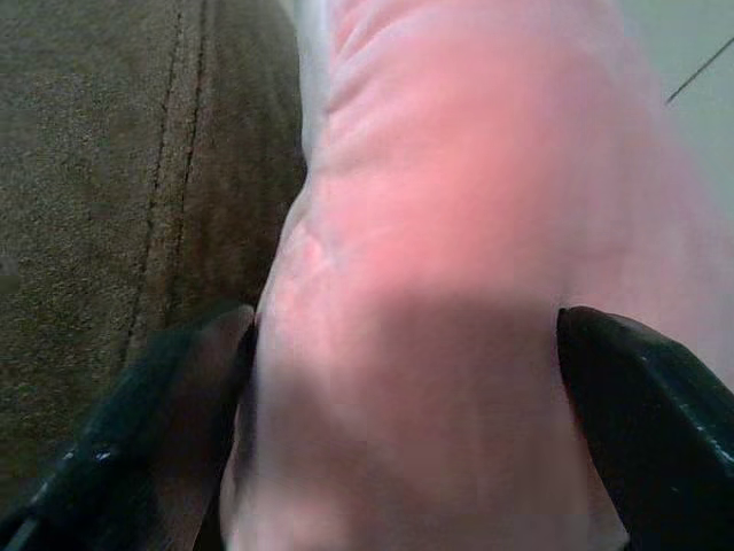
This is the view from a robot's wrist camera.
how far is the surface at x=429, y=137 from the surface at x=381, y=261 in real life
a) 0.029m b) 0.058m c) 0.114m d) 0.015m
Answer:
a)
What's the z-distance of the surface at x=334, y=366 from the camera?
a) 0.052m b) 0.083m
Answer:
b)
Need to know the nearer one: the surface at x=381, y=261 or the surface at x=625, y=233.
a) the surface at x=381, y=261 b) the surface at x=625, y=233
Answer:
a)
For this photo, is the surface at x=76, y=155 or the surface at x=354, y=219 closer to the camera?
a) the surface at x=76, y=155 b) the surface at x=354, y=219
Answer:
b)
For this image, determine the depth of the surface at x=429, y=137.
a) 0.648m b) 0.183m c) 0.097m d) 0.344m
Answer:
c)
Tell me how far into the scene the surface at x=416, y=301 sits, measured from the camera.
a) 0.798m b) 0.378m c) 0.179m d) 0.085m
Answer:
d)
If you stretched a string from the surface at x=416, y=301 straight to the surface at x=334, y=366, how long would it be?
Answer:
0.019m
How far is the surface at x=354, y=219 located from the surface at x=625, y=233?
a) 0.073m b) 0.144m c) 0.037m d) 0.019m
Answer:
a)
